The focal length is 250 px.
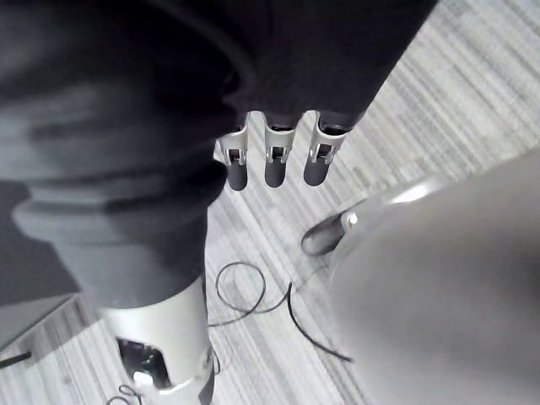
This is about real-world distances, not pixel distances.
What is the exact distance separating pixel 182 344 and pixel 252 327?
0.658 m

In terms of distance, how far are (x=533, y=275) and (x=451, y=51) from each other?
2.113 ft

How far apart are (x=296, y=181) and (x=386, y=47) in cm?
59.1

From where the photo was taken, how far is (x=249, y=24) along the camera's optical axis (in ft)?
0.166

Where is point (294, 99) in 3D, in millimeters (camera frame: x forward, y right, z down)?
(78, 10, -35)

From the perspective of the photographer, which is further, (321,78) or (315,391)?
(315,391)

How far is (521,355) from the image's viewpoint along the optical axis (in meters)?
0.132

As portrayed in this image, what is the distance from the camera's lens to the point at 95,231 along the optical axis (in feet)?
0.167

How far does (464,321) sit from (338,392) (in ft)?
1.814

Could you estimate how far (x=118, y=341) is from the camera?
6.6 centimetres

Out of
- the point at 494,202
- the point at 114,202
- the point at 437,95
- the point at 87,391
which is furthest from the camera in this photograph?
the point at 87,391

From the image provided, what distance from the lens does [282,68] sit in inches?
2.56

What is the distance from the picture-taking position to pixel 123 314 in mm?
62

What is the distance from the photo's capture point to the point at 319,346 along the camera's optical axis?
0.605 meters

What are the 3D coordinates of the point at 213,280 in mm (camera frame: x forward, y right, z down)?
(730, -134, 191)

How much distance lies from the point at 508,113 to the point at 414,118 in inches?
6.85

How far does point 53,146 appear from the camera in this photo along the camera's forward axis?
0.041 meters

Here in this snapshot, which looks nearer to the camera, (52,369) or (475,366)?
(475,366)

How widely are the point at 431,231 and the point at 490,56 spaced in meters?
0.622

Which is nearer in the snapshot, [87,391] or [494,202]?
[494,202]

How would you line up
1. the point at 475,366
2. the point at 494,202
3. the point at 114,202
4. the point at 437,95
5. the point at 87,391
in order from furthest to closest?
1. the point at 87,391
2. the point at 437,95
3. the point at 475,366
4. the point at 494,202
5. the point at 114,202

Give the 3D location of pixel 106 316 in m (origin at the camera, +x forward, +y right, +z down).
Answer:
(0.065, -0.039, 0.026)

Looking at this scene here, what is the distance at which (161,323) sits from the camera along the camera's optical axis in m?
0.064
